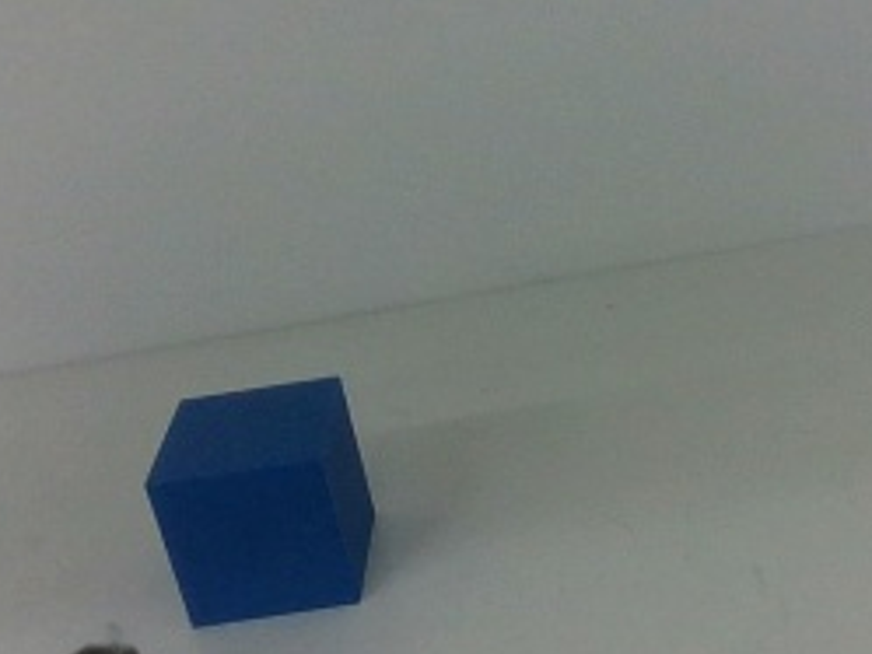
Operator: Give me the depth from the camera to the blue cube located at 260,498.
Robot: Around 0.445 meters.
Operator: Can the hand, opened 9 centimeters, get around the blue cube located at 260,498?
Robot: yep
